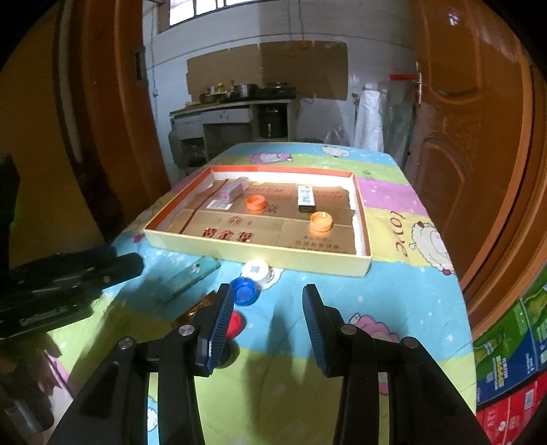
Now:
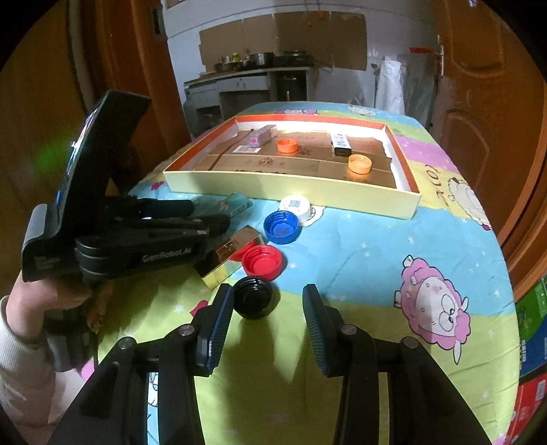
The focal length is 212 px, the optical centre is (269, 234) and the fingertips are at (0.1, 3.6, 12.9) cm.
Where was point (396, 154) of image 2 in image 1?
[358, 208]
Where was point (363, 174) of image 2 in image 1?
[323, 231]
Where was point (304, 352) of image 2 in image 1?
[258, 394]
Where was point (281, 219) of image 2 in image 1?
[243, 283]
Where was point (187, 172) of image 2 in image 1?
[163, 233]
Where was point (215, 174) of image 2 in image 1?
[187, 238]
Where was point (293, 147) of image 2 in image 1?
[260, 205]
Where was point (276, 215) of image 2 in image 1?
[239, 280]
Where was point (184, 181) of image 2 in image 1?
[161, 240]
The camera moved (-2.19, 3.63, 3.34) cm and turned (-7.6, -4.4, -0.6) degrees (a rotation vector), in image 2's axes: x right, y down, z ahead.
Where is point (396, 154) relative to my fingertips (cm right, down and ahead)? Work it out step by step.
In image 1: (358, 208)
Lens distortion: too large to triangulate
Estimated depth ≈ 24.2 cm
Right of the camera ≈ 17.8 cm
Down from the camera ≈ -11.2 cm
Offset = (right, down, depth) − fingertips = (17.8, -11.2, 24.2) − (0.1, 3.6, 12.9) = (17.7, -14.8, 11.3) cm
Would closing now pinch that exact spot? no
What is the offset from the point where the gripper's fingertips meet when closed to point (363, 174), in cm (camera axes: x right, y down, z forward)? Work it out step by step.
In image 1: (323, 231)
Lens distortion: too large to triangulate
Estimated depth ≈ 24.0 cm
Right of the camera ≈ 11.8 cm
Down from the camera ≈ -7.6 cm
Offset = (right, down, depth) − fingertips = (11.8, -7.6, 24.0) − (0.1, 3.6, 12.9) = (11.7, -11.2, 11.1) cm
Would closing now pinch that exact spot? no
